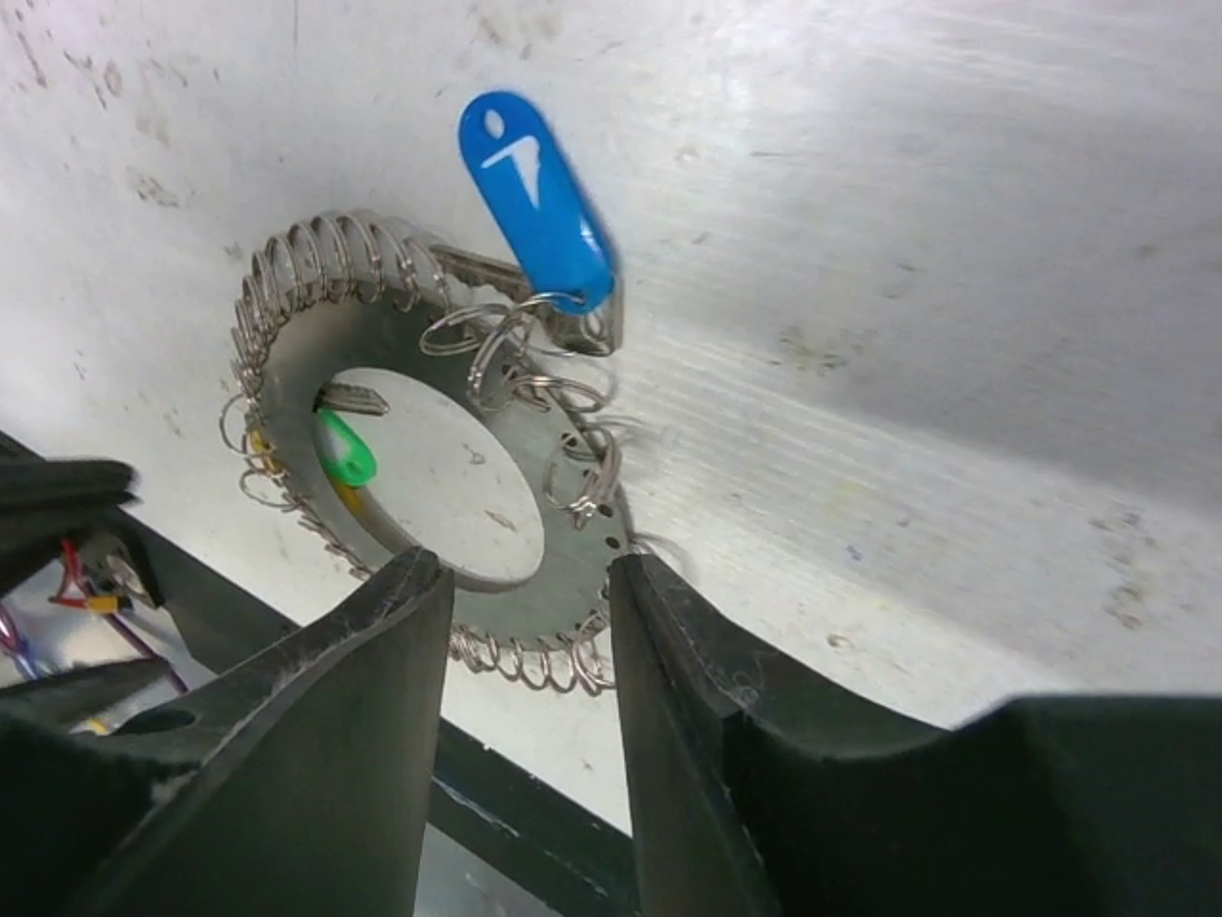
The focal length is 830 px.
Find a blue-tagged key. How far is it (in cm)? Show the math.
Location: (512, 157)
Edges: (481, 96), (593, 307)
Apparent span = sqrt((593 - 481)^2 + (307 - 96)^2) = 239 px
True span: about 4.8 cm
Distance = focal length * true span / apparent span = 830 * 4.8 / 239 = 16.7 cm
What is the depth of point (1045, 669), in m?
0.17
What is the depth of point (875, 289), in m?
0.15
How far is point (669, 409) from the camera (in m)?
0.19
